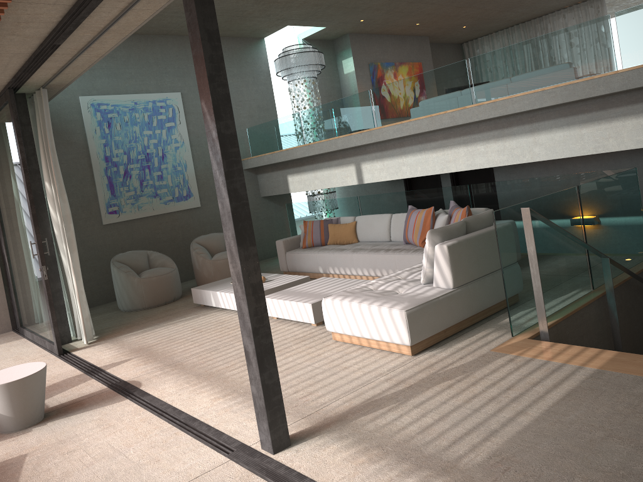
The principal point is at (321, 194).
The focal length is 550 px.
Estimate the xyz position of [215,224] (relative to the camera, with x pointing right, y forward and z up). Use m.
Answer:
(-1.92, 10.07, -0.54)

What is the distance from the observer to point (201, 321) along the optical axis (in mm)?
6461

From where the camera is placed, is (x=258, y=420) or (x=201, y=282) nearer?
(x=258, y=420)

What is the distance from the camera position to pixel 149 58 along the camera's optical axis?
374 inches

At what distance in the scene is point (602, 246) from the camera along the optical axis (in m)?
5.29

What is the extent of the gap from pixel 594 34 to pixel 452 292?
10.1 ft

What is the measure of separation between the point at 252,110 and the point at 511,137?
18.5 ft

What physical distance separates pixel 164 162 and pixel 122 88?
1383mm

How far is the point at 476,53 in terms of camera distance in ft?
48.5

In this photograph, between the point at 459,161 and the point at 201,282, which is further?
the point at 201,282

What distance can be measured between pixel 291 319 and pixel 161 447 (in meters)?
2.36

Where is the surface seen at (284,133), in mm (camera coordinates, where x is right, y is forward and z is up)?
(-641, 9686, 1067)

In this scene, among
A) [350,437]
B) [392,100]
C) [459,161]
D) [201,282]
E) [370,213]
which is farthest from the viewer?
[370,213]

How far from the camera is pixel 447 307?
440 centimetres

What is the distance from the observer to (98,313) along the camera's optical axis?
8028 mm

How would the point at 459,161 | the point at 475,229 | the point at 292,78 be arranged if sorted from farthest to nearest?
the point at 292,78
the point at 459,161
the point at 475,229

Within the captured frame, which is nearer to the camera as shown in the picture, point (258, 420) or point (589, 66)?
point (258, 420)

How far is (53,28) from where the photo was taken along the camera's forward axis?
14.3ft

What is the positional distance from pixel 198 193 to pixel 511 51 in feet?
19.3

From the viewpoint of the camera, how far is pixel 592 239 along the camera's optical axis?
5174 millimetres

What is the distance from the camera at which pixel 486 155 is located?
677 centimetres

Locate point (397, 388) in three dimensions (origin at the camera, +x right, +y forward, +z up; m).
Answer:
(0.50, 3.65, -1.28)

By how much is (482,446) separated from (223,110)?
2192mm
